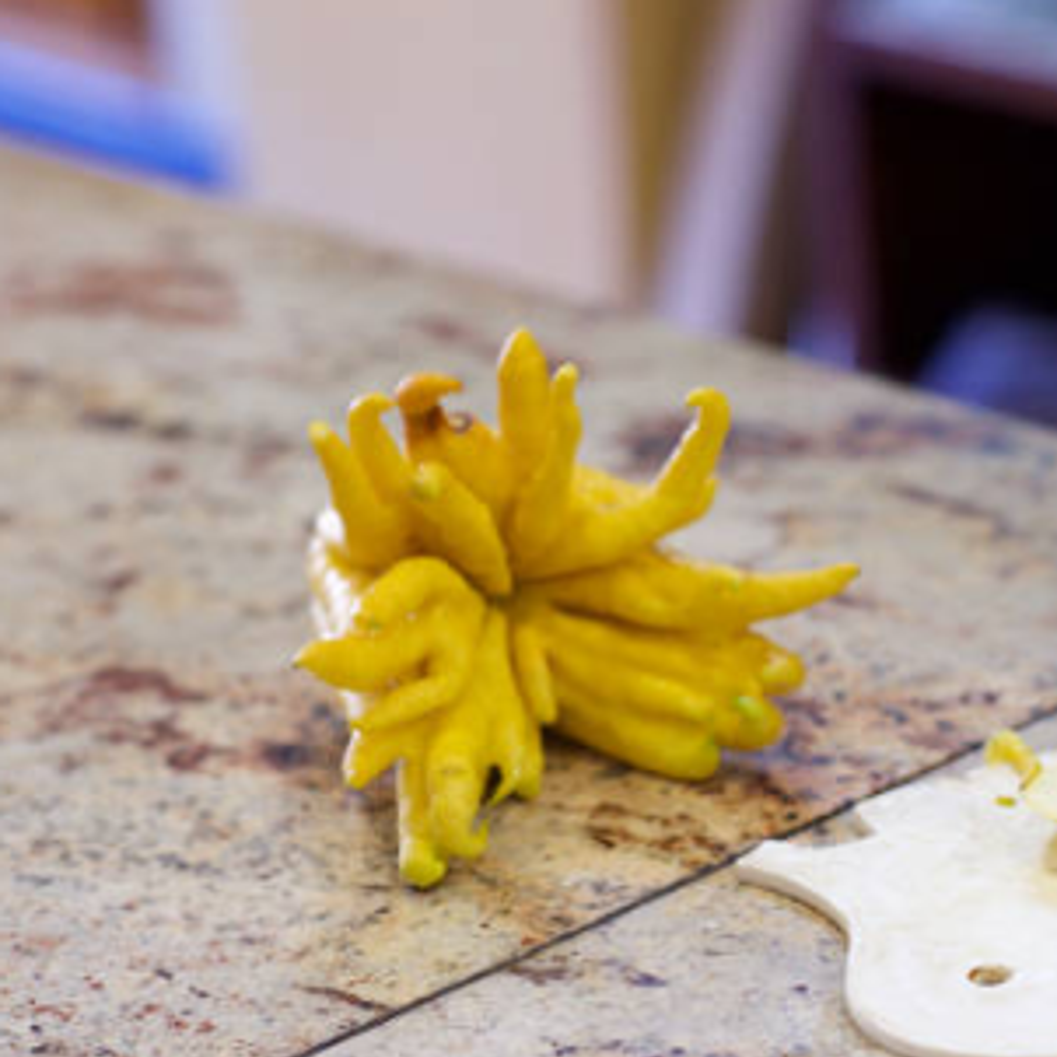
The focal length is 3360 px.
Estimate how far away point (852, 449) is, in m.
1.174
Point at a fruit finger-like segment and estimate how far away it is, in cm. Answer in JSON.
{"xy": [694, 593], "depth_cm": 90.8}
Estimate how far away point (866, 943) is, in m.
0.842
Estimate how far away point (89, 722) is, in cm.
96.2
